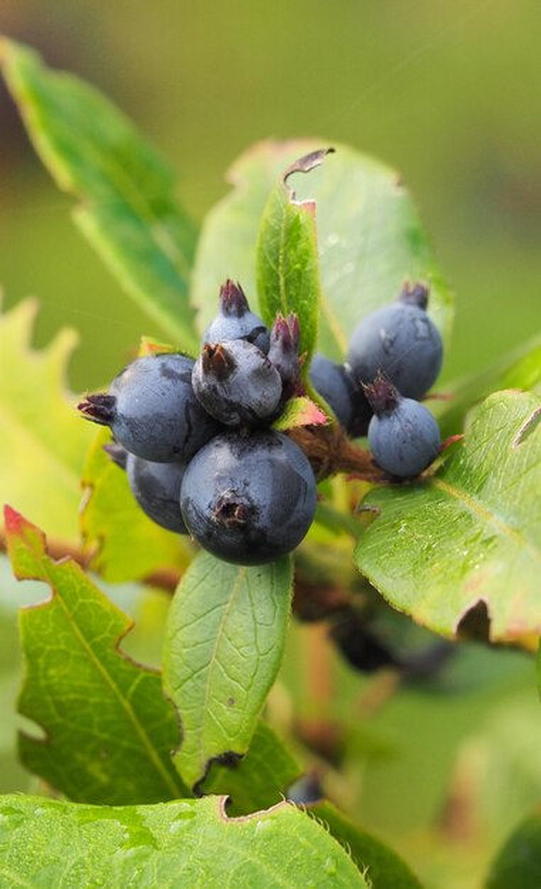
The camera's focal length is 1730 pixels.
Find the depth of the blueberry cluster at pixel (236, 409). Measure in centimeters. That's 11.9 centimeters.
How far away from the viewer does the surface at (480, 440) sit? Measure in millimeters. It's 127 millimeters away.
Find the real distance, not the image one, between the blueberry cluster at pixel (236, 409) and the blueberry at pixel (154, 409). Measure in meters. Straight line: 0.006 meters.
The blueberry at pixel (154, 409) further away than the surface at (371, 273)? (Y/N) N
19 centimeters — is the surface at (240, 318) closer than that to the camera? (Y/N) Y
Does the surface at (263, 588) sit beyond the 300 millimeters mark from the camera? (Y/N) N
